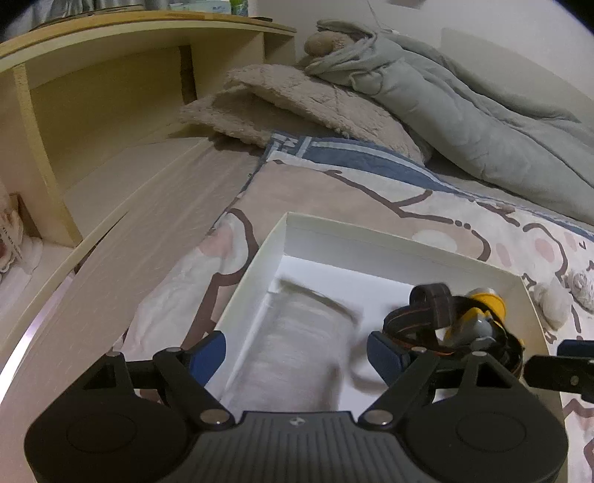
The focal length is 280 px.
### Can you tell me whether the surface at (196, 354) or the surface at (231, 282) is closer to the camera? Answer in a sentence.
Between the surface at (196, 354) and the surface at (231, 282), the one more in the foreground is the surface at (196, 354).

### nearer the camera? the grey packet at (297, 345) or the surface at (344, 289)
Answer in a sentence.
Of the grey packet at (297, 345) and the surface at (344, 289), nearest the camera position is the grey packet at (297, 345).

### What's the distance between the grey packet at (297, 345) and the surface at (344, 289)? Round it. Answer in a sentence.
The distance from the grey packet at (297, 345) to the surface at (344, 289) is 3 inches.

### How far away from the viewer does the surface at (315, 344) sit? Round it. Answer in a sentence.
The camera sees the surface at (315, 344) at a depth of 9 inches.

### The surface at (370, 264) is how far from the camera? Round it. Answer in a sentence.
In this image, the depth of the surface at (370, 264) is roughly 11 inches.

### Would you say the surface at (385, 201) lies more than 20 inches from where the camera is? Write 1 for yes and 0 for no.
0

